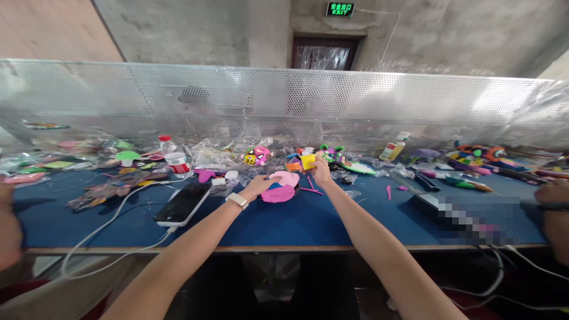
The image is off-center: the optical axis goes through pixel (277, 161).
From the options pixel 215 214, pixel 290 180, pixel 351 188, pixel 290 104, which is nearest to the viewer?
pixel 215 214

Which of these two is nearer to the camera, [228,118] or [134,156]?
[134,156]

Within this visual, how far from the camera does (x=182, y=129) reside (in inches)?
43.18

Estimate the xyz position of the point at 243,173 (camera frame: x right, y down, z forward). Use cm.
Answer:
(-15.0, 6.9, 61.9)

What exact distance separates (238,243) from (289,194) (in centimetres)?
20.7

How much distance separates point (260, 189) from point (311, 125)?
39.03 inches

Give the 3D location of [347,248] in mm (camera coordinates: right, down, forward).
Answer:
(168, 276, 336)

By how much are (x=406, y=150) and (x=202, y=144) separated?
47.38 inches

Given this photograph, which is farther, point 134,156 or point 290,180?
point 134,156

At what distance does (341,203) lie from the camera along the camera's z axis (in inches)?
15.11

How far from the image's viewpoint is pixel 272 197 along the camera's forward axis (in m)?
0.42

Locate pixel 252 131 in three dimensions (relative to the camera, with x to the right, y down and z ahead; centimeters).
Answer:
(-22.0, -33.8, 120.4)

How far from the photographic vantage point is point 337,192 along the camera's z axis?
40.0 centimetres

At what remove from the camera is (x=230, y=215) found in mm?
353

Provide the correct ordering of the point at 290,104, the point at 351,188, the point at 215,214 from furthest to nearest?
the point at 290,104
the point at 351,188
the point at 215,214

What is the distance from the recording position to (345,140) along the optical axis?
1.19m

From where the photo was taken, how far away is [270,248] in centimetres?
32.4

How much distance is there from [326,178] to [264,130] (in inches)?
35.37

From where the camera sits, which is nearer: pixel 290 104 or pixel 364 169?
pixel 364 169

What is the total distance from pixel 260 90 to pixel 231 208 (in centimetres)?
110.8

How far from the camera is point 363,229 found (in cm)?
32.4

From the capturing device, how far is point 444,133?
885mm

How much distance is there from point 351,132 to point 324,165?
927mm
